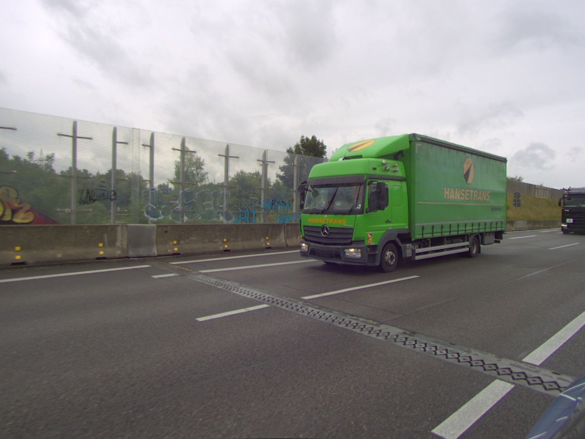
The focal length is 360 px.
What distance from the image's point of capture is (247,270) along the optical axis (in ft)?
31.5

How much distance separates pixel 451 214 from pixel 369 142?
3.48m

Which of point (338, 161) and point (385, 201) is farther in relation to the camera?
point (338, 161)

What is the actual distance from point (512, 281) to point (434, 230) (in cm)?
274

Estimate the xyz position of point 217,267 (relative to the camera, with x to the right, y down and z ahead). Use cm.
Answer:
(-209, 128, 1008)

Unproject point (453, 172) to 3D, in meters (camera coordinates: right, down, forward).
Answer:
(5.15, -1.43, 11.76)

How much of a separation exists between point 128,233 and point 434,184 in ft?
31.1

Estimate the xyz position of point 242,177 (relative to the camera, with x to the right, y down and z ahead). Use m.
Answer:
(-7.57, -6.18, 54.67)

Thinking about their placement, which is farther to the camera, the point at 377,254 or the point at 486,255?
the point at 486,255

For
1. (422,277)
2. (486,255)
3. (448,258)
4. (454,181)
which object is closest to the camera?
(422,277)

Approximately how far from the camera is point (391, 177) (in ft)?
32.0

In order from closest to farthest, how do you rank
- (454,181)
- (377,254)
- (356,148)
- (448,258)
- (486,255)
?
(377,254)
(356,148)
(454,181)
(448,258)
(486,255)

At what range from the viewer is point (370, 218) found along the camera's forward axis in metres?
9.08

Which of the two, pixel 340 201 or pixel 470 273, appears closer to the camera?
pixel 470 273

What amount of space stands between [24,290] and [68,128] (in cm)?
598

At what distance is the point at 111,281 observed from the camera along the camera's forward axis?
7861 mm

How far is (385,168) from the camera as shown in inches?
377

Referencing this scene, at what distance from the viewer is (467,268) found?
10.3 meters

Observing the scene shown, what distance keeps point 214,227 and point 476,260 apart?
9.07m

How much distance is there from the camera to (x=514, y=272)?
9.73m

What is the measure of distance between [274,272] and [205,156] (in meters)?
7.00

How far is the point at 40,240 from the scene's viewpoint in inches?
381

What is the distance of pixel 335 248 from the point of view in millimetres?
9749
